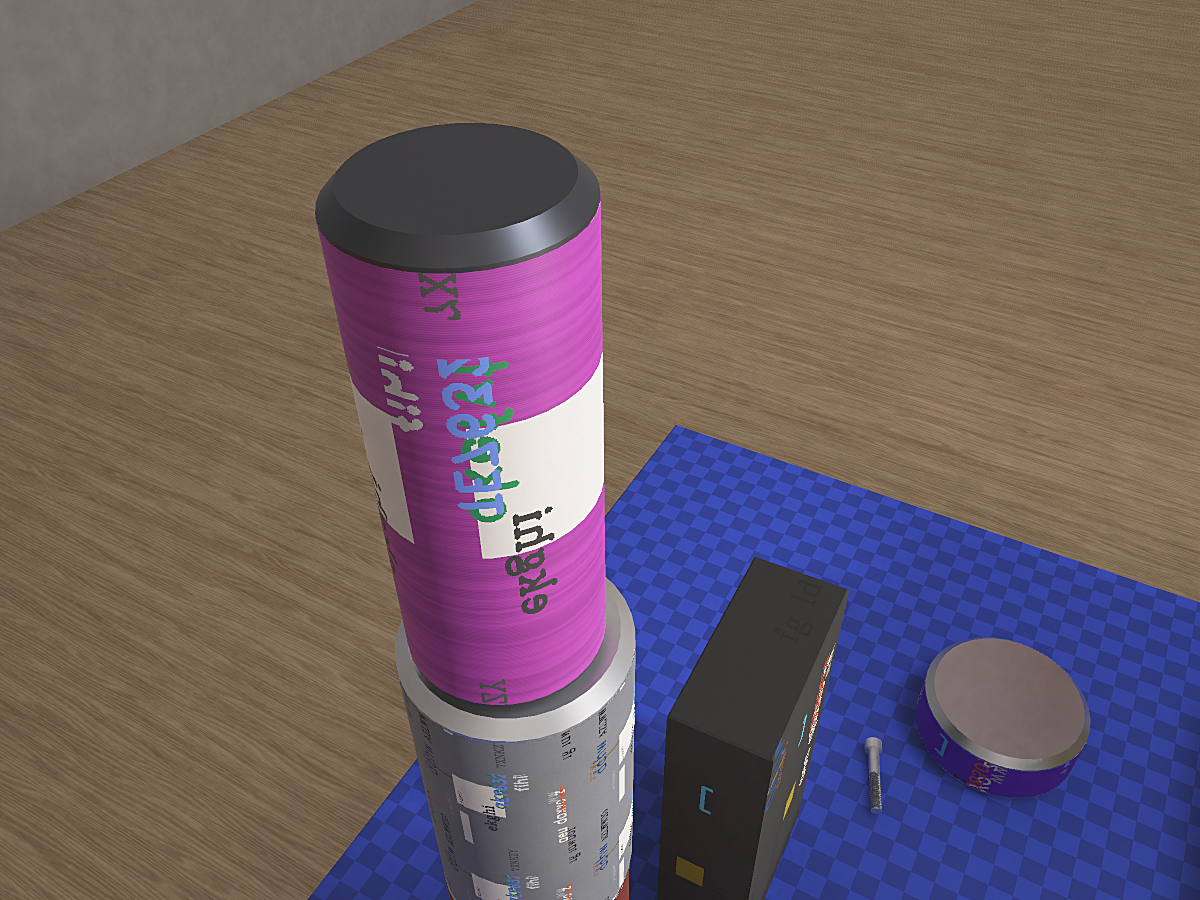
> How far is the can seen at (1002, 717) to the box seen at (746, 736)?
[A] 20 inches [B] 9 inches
[B] 9 inches
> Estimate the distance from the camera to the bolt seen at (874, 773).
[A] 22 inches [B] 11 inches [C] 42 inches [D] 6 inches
[A] 22 inches
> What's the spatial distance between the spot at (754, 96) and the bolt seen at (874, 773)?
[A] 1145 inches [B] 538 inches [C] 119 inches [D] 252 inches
[C] 119 inches
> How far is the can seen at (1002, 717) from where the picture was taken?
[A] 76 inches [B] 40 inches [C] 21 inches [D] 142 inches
[C] 21 inches
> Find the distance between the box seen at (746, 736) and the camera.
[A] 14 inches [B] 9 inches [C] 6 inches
[A] 14 inches
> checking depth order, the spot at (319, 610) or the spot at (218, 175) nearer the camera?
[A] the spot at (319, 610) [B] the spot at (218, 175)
[A] the spot at (319, 610)
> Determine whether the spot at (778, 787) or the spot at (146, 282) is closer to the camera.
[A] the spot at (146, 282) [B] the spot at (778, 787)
[B] the spot at (778, 787)
